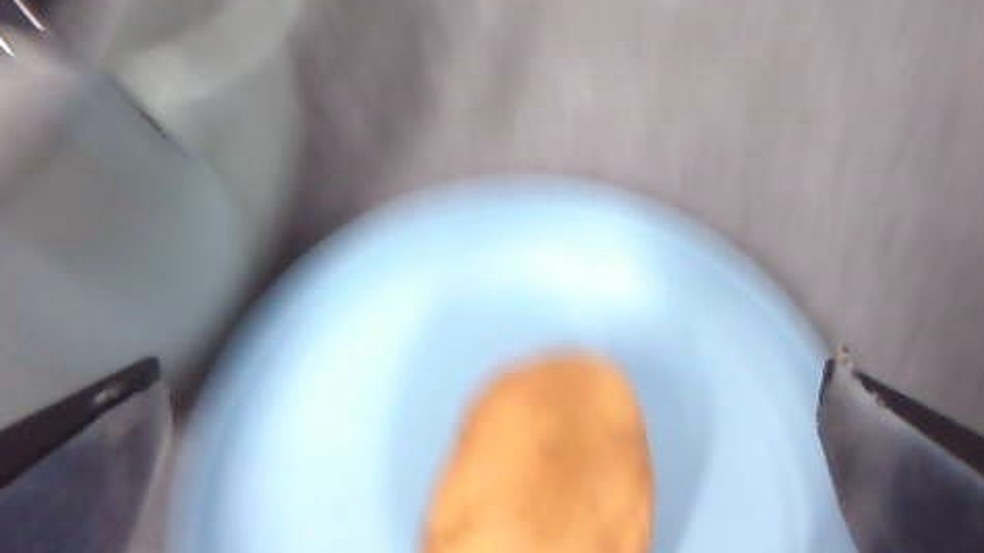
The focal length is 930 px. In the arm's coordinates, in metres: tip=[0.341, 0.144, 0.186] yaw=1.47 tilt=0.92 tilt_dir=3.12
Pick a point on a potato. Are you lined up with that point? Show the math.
Potato: pixel (537, 516)
Going straight down, the gripper lands at: (537, 547)
Gap right in the picture ≈ -0.001 m
Gap up in the picture ≈ 0.007 m
Picture right, in the arm's axes = (cos(yaw), sin(yaw)) = (cos(1.47), sin(1.47)) = (0.101, 0.995)
Picture up, in the arm's axes = (-sin(yaw), cos(yaw)) = (-0.995, 0.101)
Move = gap right × picture right + gap up × picture up = -0.001 × (0.101, 0.995) + 0.007 × (-0.995, 0.101) = (-0.007, 0.000) m
Goal = tip + move = (0.341, 0.144) + (-0.007, 0.000) = (0.334, 0.144) m
Distance to move = √((-0.007)² + 0.000²) = 0.007 m
Lined up (within 0.02 m)? 0.007 < 0.02, so yes
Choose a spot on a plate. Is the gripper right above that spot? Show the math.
Plate: pixel (336, 394)
Going straight down, the gripper lands at: (537, 547)
Gap right in the picture ≈ -0.068 m
Gap up in the picture ≈ 0.057 m
Picture right, in the arm's axes = (cos(yaw), sin(yaw)) = (cos(1.47), sin(1.47)) = (0.101, 0.995)
Picture up, in the arm's axes = (-sin(yaw), cos(yaw)) = (-0.995, 0.101)
Move = gap right × picture right + gap up × picture up = -0.068 × (0.101, 0.995) + 0.057 × (-0.995, 0.101) = (-0.064, -0.062) m
Goal = tip + move = (0.341, 0.144) + (-0.064, -0.062) = (0.277, 0.082) m
Distance to move = √((-0.064)² + (-0.062)²) = 0.089 m
Lined up (within 0.02 m)? 0.089 ≥ 0.02, so no
